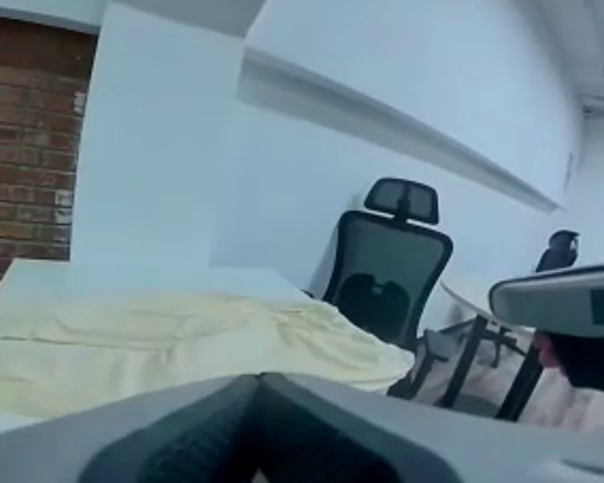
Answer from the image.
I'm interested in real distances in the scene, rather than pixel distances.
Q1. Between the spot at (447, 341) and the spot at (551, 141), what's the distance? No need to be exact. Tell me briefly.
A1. They're about 3.23 m apart.

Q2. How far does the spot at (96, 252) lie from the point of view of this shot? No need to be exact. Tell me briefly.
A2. Around 0.79 m.

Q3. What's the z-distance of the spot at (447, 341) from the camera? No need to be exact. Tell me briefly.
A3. The camera is 1.14 m from the spot at (447, 341).

